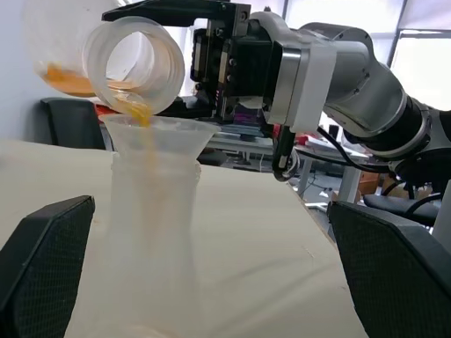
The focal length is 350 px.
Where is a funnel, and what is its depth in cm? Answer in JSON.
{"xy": [173, 132], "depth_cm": 14.4}
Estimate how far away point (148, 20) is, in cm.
19.0
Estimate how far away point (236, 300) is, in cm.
27.4
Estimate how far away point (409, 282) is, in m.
0.066
